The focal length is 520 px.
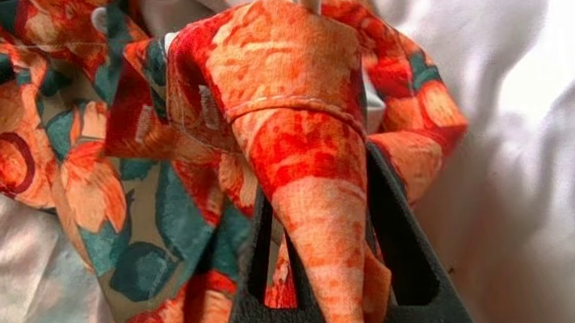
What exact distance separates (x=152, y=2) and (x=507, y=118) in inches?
7.01

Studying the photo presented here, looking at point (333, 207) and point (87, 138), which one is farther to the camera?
point (87, 138)

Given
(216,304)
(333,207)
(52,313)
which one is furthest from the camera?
(52,313)

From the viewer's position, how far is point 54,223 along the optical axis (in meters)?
0.334

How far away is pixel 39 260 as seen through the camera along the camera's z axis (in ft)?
1.105

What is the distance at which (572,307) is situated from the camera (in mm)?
227

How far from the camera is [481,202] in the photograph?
0.248 m

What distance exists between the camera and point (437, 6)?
0.252 m

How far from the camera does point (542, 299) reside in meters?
0.232

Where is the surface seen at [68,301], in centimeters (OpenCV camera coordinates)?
(-14.0, 9.0, 33.0)

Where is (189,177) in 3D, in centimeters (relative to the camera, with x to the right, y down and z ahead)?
(-4.3, 0.7, 22.8)

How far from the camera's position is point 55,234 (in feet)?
1.095

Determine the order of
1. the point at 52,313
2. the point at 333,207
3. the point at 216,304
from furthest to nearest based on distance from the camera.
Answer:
the point at 52,313, the point at 216,304, the point at 333,207

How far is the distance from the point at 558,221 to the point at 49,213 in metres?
0.290

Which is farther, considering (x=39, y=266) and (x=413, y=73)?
(x=39, y=266)

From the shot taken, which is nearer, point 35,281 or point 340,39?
point 340,39

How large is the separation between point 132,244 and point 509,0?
204 millimetres

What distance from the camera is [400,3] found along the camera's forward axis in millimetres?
257

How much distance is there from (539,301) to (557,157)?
0.213ft

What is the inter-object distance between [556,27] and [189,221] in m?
0.184

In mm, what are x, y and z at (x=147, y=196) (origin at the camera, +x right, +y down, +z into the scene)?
(-63, 16, 232)

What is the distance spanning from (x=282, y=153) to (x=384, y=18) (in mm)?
200

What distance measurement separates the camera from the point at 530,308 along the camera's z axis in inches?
9.24
